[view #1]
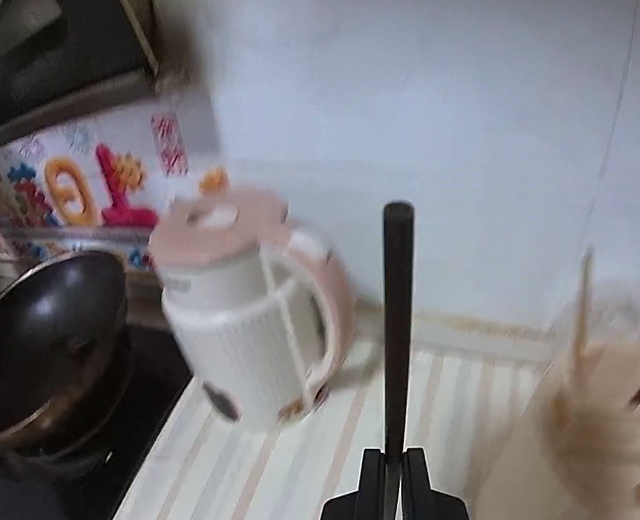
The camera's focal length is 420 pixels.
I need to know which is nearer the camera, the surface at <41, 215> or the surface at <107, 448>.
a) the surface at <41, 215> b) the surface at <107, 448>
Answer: b) the surface at <107, 448>
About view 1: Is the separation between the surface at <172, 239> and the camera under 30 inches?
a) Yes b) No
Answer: a) Yes
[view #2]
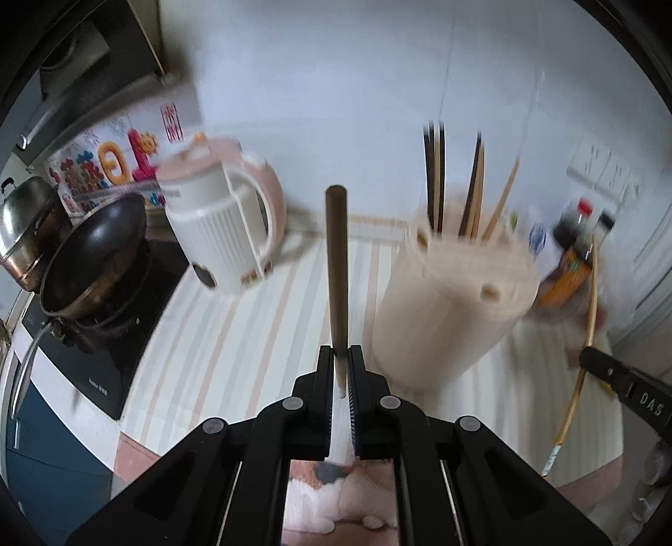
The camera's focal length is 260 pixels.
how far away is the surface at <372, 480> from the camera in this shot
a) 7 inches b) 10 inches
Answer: b) 10 inches
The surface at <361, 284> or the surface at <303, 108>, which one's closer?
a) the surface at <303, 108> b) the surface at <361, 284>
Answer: a) the surface at <303, 108>
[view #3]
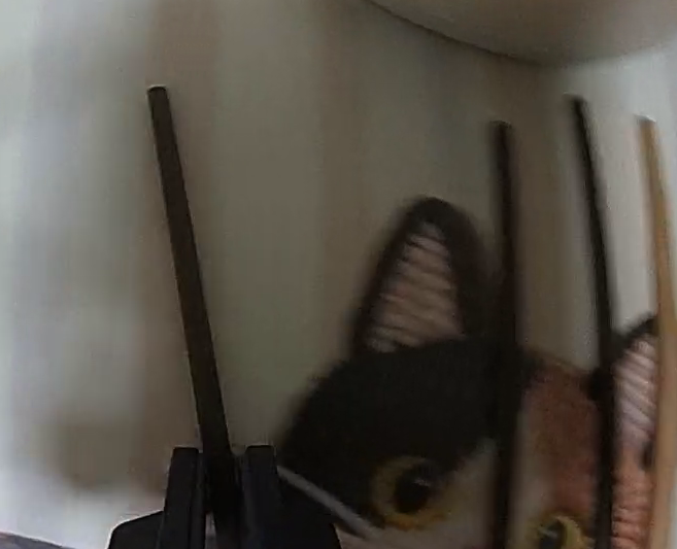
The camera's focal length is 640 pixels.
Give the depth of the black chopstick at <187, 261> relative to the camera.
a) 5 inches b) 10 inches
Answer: a) 5 inches
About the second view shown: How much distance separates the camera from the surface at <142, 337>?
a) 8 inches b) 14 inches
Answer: b) 14 inches
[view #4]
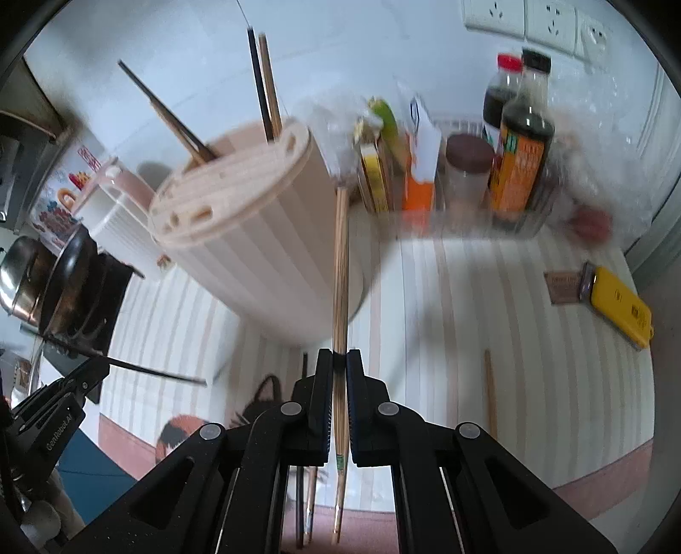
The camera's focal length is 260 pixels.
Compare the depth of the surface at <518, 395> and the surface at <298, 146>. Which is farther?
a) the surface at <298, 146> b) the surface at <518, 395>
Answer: b) the surface at <518, 395>
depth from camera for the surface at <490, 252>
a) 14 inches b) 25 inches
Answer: a) 14 inches
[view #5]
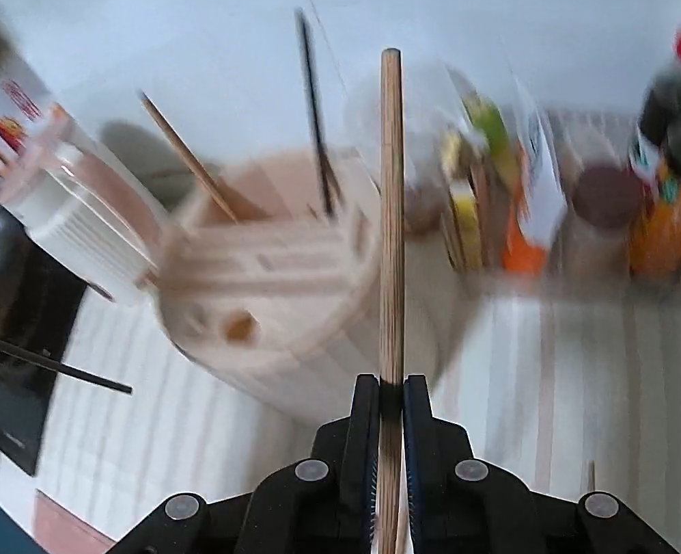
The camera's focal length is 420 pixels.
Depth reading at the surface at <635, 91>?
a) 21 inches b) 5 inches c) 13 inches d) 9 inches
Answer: c) 13 inches
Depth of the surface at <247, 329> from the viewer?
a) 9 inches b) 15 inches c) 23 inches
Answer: a) 9 inches
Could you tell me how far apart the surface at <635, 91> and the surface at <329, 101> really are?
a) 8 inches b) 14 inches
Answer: b) 14 inches
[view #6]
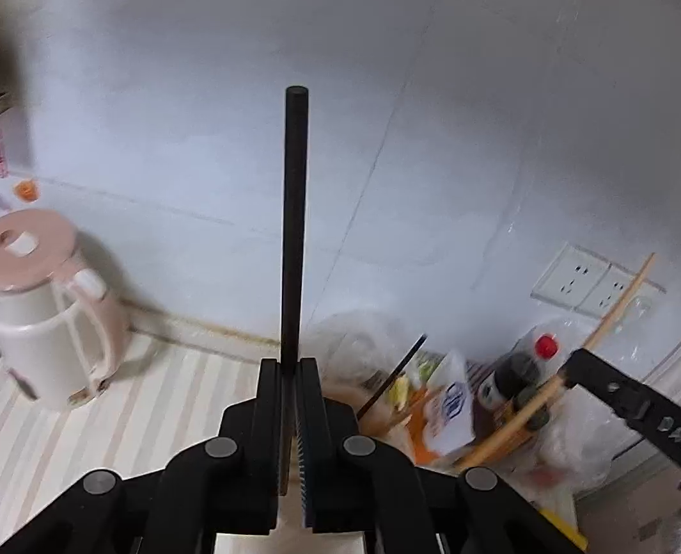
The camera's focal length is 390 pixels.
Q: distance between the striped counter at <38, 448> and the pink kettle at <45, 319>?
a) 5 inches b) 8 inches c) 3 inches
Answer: b) 8 inches
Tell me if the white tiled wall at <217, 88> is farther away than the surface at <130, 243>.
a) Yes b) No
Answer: b) No
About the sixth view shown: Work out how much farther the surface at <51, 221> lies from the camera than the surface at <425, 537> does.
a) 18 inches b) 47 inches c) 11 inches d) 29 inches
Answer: c) 11 inches
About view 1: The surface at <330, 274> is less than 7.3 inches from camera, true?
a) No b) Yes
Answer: a) No
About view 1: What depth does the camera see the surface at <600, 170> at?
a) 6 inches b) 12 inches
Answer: b) 12 inches
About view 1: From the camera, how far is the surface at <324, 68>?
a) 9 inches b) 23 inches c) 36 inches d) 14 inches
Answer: d) 14 inches
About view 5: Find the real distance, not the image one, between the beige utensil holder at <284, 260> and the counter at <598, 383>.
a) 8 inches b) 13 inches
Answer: b) 13 inches
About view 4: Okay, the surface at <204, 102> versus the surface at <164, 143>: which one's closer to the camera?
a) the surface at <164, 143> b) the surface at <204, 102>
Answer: b) the surface at <204, 102>
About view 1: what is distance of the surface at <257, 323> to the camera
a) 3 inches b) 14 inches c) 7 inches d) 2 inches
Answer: b) 14 inches
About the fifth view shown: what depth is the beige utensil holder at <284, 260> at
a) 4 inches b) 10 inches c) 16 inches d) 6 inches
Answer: b) 10 inches
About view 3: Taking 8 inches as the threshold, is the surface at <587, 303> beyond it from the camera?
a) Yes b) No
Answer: b) No
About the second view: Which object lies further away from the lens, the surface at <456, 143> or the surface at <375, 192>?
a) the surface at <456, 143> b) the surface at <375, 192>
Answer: b) the surface at <375, 192>
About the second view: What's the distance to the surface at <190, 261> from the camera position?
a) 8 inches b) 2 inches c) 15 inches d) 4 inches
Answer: c) 15 inches
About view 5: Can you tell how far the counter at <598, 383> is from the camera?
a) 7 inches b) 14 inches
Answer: b) 14 inches
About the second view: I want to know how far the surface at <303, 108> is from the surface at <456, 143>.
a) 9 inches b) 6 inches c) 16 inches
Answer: a) 9 inches
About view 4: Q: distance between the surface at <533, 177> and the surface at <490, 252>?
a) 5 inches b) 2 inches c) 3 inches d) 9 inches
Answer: a) 5 inches
